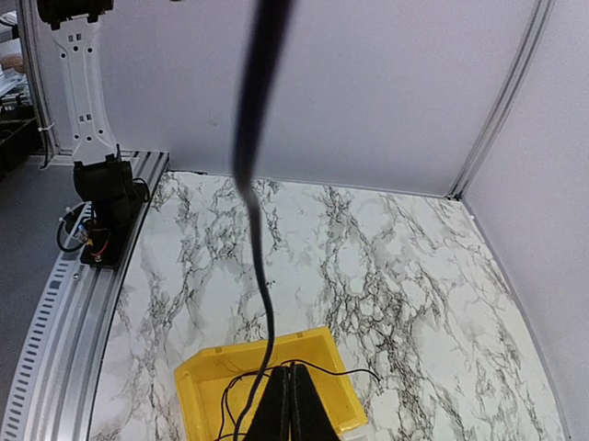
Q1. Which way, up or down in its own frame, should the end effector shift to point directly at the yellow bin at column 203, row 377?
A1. Down.

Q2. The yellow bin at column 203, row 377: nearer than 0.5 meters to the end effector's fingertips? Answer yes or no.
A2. Yes.

